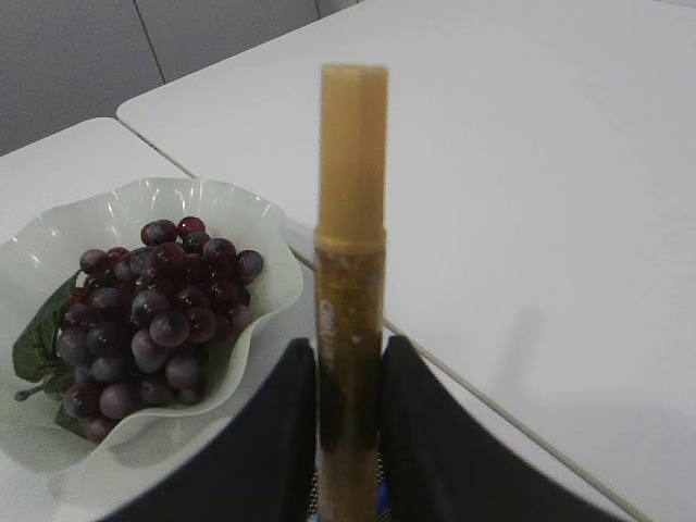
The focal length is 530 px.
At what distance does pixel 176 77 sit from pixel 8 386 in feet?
2.647

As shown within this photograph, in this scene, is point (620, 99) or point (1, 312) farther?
point (620, 99)

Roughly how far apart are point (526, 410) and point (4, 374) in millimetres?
294

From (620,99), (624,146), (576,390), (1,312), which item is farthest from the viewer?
(620,99)

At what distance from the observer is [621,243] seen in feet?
1.188

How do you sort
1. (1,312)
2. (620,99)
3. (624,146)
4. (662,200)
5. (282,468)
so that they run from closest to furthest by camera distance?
(282,468)
(1,312)
(662,200)
(624,146)
(620,99)

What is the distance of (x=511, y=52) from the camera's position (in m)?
0.598

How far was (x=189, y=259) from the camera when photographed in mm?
306

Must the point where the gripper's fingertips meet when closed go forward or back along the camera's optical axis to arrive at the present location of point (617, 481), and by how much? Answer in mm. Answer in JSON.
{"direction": "forward", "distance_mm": 130}

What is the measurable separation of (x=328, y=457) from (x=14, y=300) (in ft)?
1.048

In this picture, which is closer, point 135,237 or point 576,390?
point 576,390

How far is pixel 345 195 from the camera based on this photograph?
94mm

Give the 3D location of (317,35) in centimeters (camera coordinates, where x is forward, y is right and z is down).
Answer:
(71.7, -4.5, -27.4)

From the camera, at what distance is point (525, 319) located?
0.326m

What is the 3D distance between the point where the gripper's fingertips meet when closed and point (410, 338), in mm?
213

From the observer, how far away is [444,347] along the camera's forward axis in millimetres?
319

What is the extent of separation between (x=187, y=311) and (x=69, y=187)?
30.8 cm

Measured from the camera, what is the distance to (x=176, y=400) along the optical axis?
0.973ft

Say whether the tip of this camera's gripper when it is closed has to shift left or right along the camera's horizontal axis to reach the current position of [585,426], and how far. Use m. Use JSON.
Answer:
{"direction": "right", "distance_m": 0.120}

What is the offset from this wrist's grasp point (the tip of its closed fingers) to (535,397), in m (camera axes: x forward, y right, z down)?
(0.166, 0.100, 0.059)

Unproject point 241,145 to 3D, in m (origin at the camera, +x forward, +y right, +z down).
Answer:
(0.524, -0.106, -0.093)

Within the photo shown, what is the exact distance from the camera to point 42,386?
302 mm

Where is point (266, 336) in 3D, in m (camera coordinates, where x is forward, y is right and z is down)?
(0.344, -0.054, 0.062)

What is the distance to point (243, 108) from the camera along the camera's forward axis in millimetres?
585

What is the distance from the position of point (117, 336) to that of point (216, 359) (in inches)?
2.15

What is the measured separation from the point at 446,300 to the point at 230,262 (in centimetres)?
13.9

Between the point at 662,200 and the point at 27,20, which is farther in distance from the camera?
the point at 27,20
